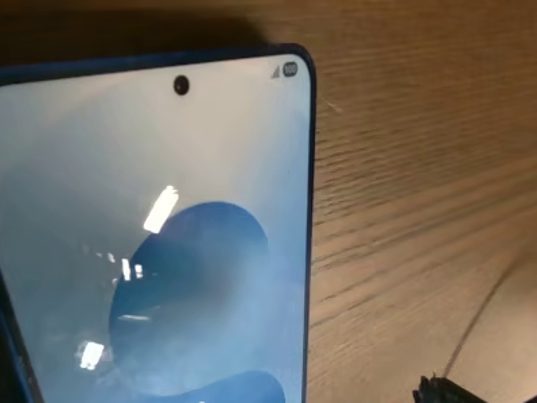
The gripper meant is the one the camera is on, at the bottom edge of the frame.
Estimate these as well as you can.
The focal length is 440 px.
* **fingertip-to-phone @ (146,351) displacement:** 21 millimetres to the left, 9 millimetres up, 5 millimetres forward
